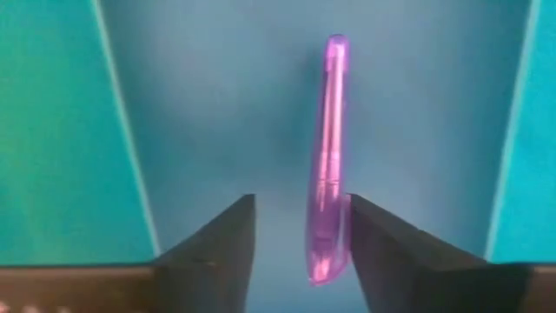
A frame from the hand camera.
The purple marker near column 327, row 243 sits 0.7 inches from the gripper's fingertips.
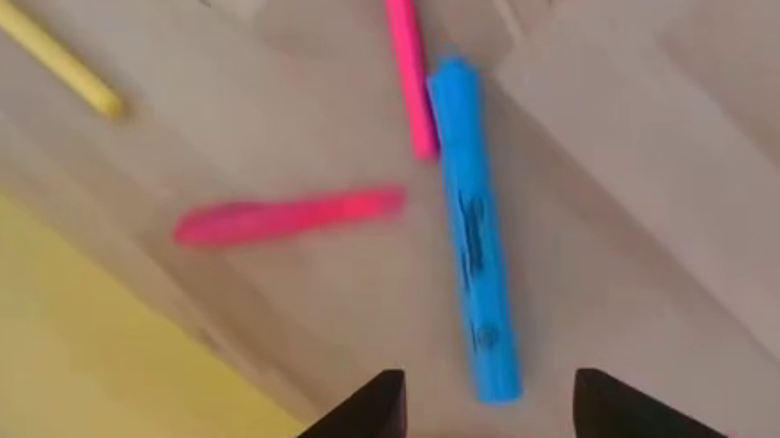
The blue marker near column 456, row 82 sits 4.8 inches from the gripper's fingertips.
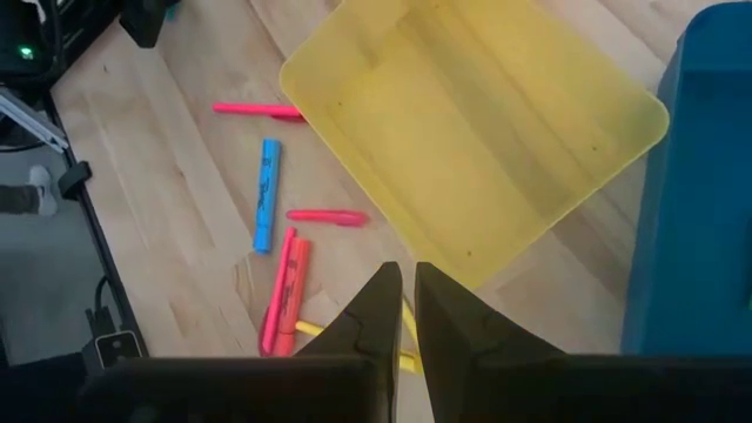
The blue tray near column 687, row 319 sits 11.1 inches from the gripper's fingertips.
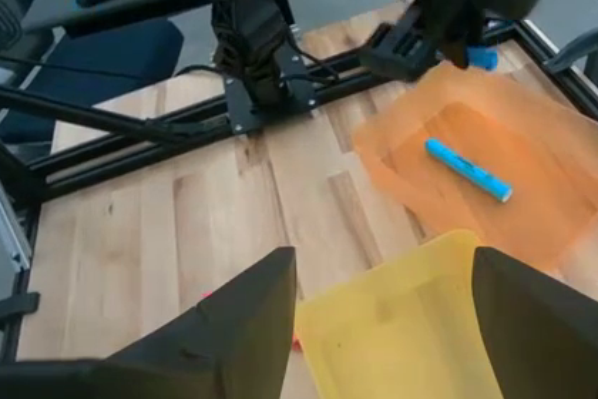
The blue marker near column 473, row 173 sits 17.2 inches from the gripper's fingertips.
